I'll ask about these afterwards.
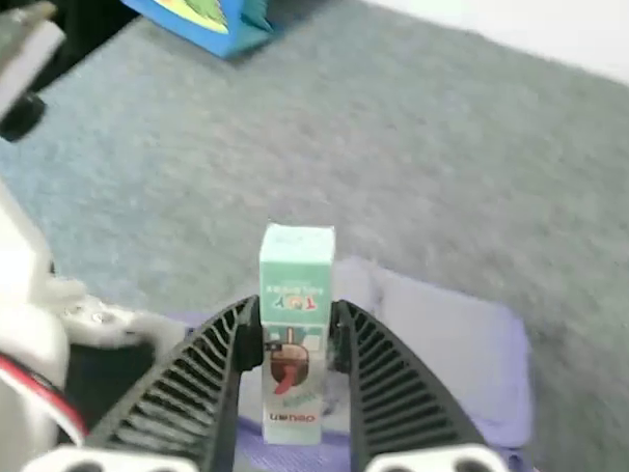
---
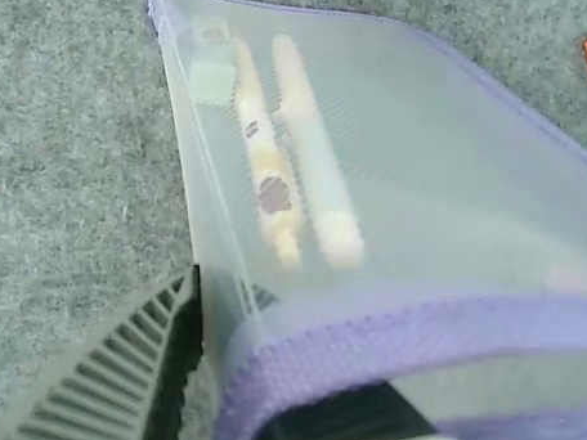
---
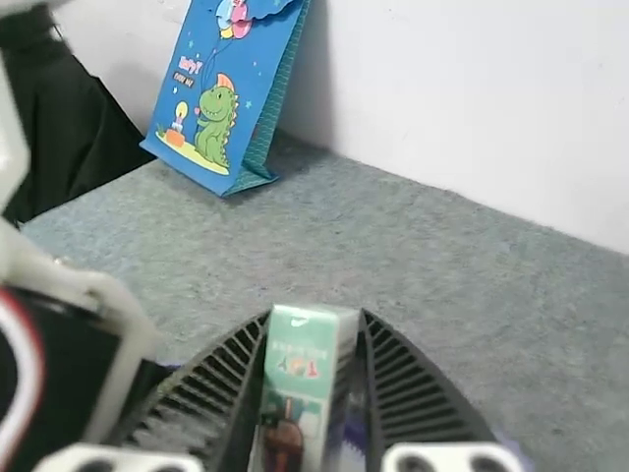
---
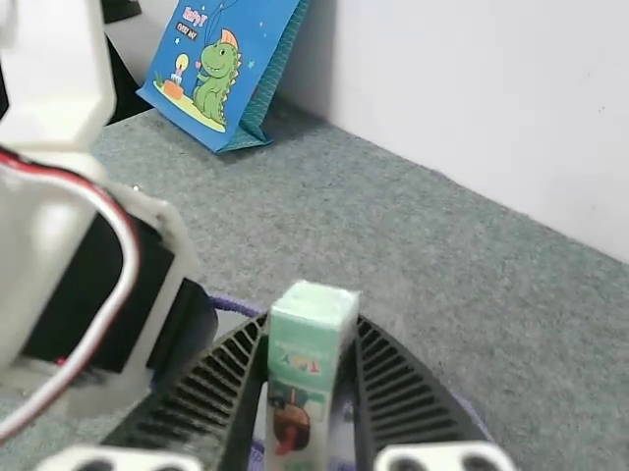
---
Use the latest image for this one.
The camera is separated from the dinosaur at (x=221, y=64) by 0.56 m.
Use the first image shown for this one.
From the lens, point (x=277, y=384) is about 0.13 m away.
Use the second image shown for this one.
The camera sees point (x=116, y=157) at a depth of 0.25 m.
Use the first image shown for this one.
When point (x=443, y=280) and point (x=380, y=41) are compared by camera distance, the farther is point (x=380, y=41).
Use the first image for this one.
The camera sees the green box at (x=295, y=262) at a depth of 0.12 m.
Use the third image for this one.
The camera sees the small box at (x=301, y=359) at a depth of 0.10 m.
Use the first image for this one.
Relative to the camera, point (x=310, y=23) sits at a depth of 0.60 m.
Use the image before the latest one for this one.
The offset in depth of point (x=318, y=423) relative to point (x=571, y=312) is -0.25 m.
